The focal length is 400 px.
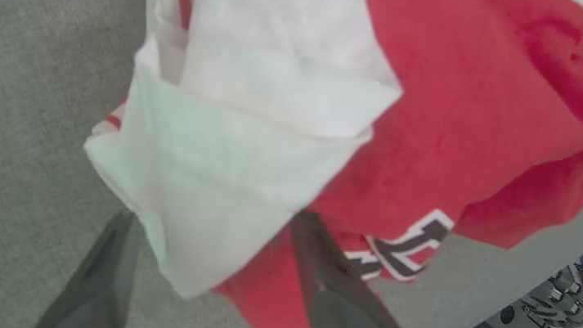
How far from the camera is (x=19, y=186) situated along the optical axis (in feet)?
0.456

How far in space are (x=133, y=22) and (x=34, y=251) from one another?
100 millimetres

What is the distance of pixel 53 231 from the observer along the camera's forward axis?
0.480 feet

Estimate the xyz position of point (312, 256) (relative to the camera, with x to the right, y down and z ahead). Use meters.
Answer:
(0.004, 0.020, 0.090)

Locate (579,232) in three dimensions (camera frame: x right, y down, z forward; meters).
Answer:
(0.186, 0.045, 0.291)

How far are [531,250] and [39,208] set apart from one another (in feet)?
0.921

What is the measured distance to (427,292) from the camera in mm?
243

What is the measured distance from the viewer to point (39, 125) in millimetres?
139

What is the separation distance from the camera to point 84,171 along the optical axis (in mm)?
148

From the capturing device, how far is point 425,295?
0.243 meters

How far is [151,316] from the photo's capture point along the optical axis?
0.561ft

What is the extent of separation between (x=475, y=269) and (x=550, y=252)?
6.6 cm

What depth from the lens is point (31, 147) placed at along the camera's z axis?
139 mm

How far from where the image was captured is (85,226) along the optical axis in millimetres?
151

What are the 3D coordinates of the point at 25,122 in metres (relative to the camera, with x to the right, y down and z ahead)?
(-0.101, -0.016, 0.137)
